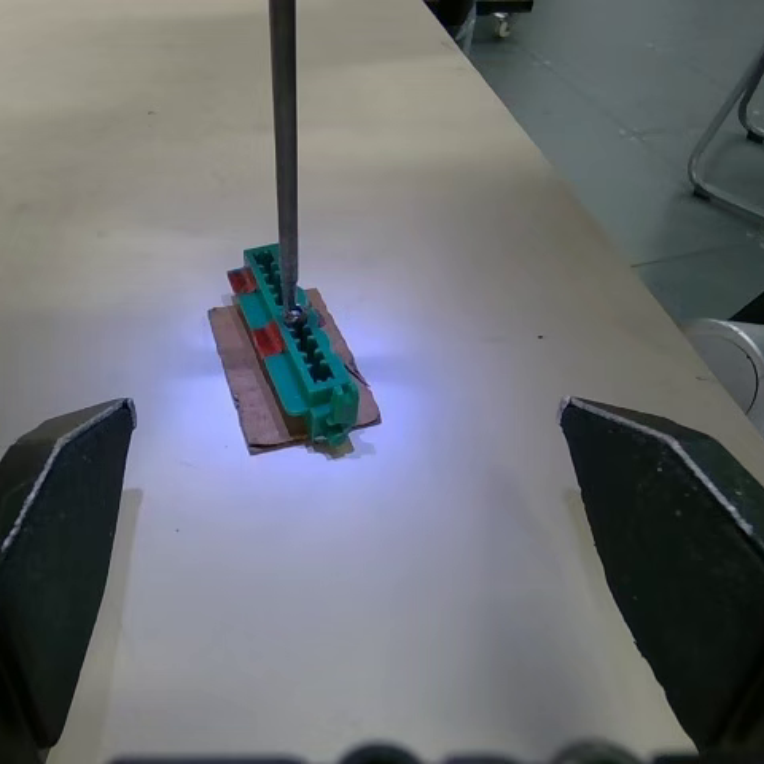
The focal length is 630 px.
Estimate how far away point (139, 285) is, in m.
0.15
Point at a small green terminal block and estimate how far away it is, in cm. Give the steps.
Position in the image: (312, 382)
Endpoints: (264, 363), (322, 330)
Apparent span = sqrt((322 - 264)^2 + (363 - 330)^2) = 67 px
Physical span ≈ 1.3 cm
Distance from the camera = focal length * physical span / apparent span = 630 * 1.3 / 67 = 12.2 cm
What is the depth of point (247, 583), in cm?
9.9
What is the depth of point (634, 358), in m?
0.13
